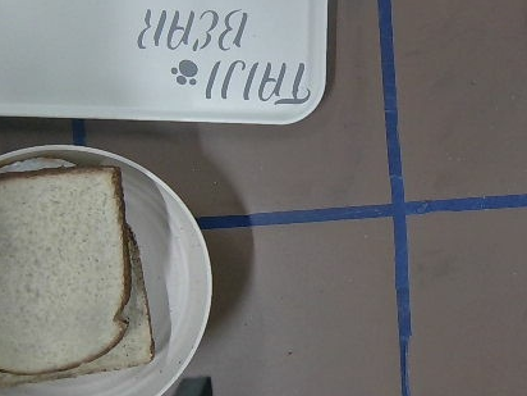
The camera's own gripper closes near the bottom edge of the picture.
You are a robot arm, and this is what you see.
### Robot, how far forward along the tool axis is the bread at 39,239 from your fingertips?
A: 10 inches
B: 5 inches
A

### Lateral shift needed to align the end effector with the bread at 39,239?
A: 9 inches right
B: 9 inches left
B

